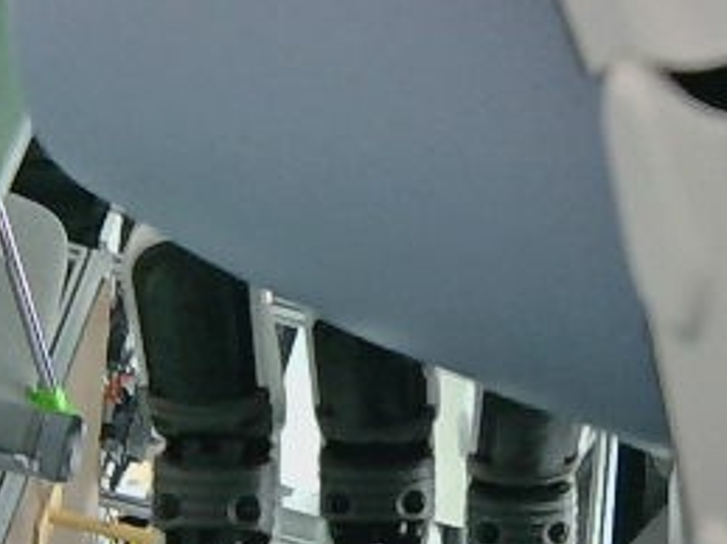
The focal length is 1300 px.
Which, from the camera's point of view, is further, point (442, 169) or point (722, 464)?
point (442, 169)

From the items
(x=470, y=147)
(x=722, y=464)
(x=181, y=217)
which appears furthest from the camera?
(x=181, y=217)

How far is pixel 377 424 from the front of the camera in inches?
7.41

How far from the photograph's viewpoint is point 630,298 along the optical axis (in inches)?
4.16

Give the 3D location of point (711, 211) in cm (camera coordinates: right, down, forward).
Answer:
(2.0, -0.3, 7.4)

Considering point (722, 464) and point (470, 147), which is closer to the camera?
point (722, 464)

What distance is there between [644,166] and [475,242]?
0.102 feet

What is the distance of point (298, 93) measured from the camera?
108mm

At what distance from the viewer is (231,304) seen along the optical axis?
0.563 feet

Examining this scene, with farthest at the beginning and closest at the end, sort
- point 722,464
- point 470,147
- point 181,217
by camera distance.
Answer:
point 181,217
point 470,147
point 722,464

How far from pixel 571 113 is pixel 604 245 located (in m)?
0.01

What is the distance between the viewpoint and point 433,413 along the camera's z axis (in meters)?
0.19

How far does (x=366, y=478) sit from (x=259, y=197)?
8.3 cm

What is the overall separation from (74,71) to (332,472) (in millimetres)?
89

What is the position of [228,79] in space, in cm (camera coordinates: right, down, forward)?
(-1.1, -1.6, 11.1)

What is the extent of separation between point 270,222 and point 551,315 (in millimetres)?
27

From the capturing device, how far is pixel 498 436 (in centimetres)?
19.1

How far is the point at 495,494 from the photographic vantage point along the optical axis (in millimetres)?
193

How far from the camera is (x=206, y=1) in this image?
4.37 inches

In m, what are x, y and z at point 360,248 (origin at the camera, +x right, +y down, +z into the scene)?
(0.000, -0.002, 0.114)

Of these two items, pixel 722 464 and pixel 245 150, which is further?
pixel 245 150

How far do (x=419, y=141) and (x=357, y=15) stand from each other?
0.44 inches

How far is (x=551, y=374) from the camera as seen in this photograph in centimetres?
11.6
